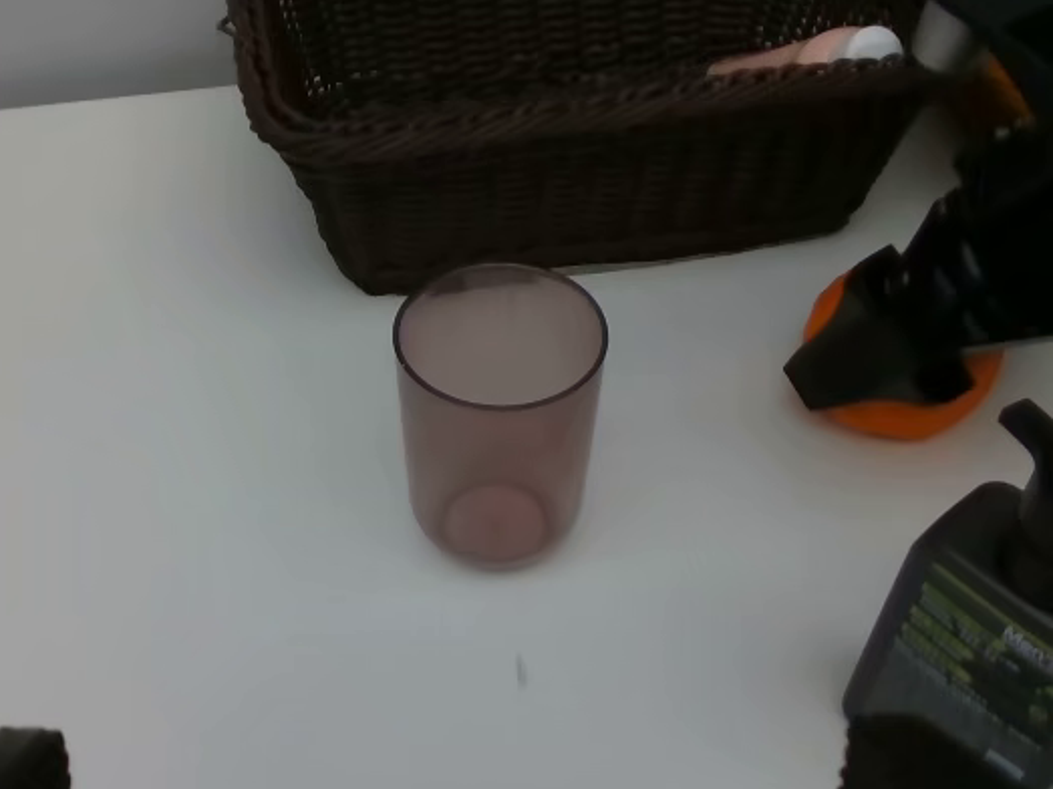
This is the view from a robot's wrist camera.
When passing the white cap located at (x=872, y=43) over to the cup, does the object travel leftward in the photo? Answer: yes
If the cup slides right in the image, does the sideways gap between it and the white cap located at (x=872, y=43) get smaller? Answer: yes
